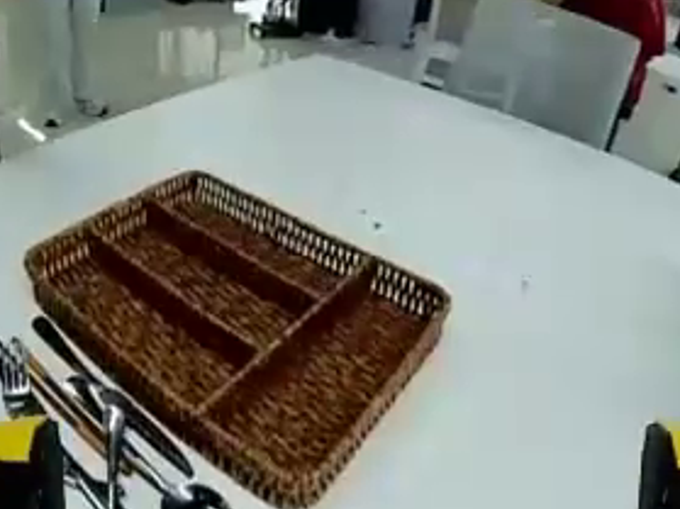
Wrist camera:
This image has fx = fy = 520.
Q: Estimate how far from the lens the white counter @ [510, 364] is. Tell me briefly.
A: Approximately 0.494m.
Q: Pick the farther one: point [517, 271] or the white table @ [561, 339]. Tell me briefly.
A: The more distant is point [517, 271].
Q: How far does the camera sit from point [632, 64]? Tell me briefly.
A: Its depth is about 1.004m.
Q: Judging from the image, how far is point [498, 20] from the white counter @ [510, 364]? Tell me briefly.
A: ~1.017m
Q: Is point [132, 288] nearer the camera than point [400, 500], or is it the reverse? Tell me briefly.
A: Point [400, 500] is closer.
